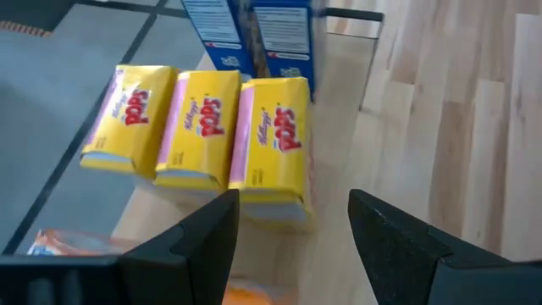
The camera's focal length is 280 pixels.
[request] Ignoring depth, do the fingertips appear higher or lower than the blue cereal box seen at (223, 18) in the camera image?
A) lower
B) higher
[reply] A
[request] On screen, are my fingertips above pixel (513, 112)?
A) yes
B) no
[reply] B
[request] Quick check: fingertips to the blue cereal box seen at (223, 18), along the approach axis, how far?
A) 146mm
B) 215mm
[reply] A
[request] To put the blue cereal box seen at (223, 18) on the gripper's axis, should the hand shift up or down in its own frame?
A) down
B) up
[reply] B
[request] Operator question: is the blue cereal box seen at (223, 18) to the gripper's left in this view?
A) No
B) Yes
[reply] B
